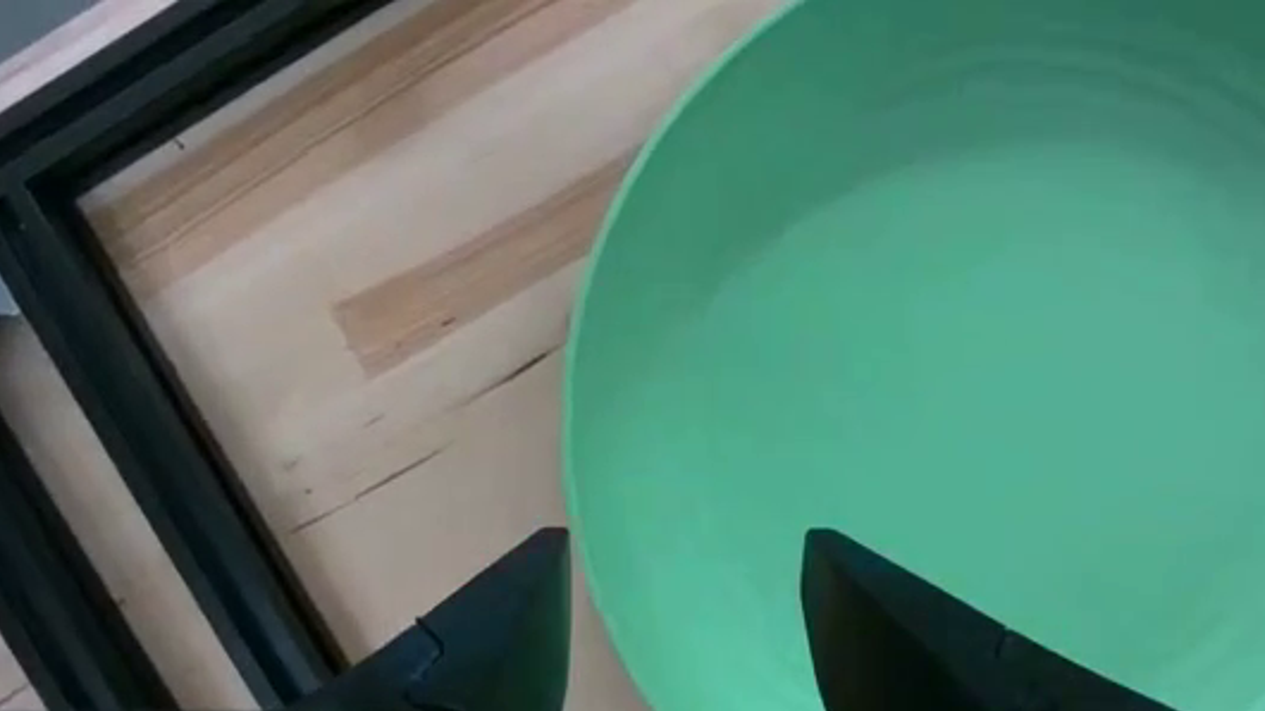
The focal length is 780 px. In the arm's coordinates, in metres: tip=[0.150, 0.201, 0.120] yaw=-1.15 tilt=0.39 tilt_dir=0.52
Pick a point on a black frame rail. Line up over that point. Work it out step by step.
Black frame rail: at (125, 406)
Where the gripper would land: (681, 516)
Offset right in the image ≈ -0.168 m
Offset up in the image ≈ 0.034 m
Image right, in the arm's axes = (cos(yaw), sin(yaw)) = (cos(-1.15), sin(-1.15)) = (0.408, -0.913)
Image up, in the arm's axes = (-sin(yaw), cos(yaw)) = (0.913, 0.408)
Move = offset right × image right + offset up × image up = -0.168 × (0.408, -0.913) + 0.034 × (0.913, 0.408) = (-0.038, 0.167) m
Target = tip + move = (0.150, 0.201) + (-0.038, 0.167) = (0.112, 0.368) m
Length of the move = √((-0.038)² + 0.167²) = 0.171 m
Lined up before the move (within 0.02 m)? 0.171 ≥ 0.02, so no
